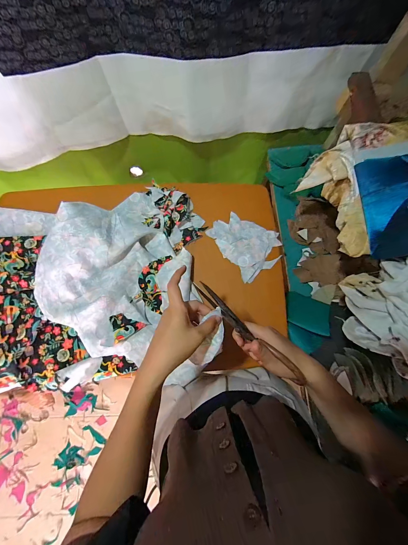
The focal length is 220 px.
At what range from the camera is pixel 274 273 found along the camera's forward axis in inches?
21.87

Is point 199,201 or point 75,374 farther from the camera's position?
point 199,201

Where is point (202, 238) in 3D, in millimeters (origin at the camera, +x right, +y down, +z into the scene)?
(-3, -88, 575)

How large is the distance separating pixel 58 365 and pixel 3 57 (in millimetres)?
670

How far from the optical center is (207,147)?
0.799 meters

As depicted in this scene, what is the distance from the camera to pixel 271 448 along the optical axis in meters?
0.233

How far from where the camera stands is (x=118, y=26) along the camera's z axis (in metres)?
0.474

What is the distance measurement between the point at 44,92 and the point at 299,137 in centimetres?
79.3

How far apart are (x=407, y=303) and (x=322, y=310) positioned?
241 mm

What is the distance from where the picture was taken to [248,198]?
654 mm

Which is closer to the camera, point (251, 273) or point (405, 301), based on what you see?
point (405, 301)

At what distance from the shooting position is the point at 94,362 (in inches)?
18.81

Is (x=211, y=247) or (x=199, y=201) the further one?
(x=199, y=201)

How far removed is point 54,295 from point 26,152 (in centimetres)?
50.9

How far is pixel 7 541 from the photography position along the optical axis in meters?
0.970

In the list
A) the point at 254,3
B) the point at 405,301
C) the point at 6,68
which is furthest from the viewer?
the point at 6,68

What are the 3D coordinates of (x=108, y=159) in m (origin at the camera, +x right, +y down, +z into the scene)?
(-0.354, -0.417, 0.824)

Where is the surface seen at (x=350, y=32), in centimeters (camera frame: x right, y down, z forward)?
(32.1, -52.7, 48.9)

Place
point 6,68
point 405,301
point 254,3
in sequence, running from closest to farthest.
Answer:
1. point 405,301
2. point 254,3
3. point 6,68

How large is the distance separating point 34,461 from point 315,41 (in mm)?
1830

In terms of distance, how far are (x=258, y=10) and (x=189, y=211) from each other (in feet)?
1.386

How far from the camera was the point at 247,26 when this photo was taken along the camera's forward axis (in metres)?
0.476

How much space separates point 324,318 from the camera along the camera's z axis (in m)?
0.560
